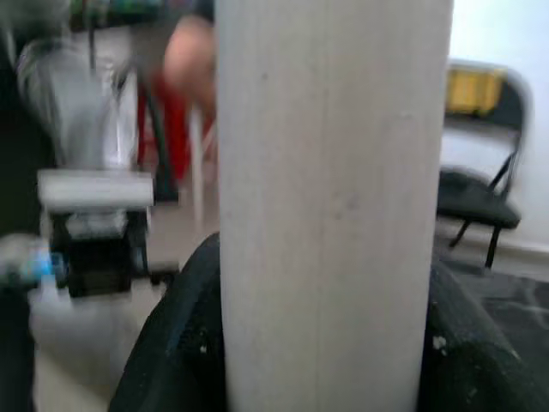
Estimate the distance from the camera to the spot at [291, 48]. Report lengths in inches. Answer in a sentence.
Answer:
The photo places the spot at [291, 48] at a depth of 2.1 inches.
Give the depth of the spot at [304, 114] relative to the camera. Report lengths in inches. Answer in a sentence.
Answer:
The camera is separated from the spot at [304, 114] by 2.1 inches.
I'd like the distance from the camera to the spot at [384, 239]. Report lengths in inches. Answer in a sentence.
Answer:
In this image, the depth of the spot at [384, 239] is roughly 2.1 inches.
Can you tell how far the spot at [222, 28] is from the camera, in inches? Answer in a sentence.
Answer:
Along the camera's viewing axis, the spot at [222, 28] is 2.3 inches out.
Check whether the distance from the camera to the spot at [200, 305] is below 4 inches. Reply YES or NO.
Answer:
YES.
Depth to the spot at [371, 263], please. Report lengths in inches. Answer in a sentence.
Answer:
Looking through the camera, the spot at [371, 263] is about 2.1 inches away.
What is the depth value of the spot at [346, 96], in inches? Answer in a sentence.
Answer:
The camera sees the spot at [346, 96] at a depth of 2.0 inches.
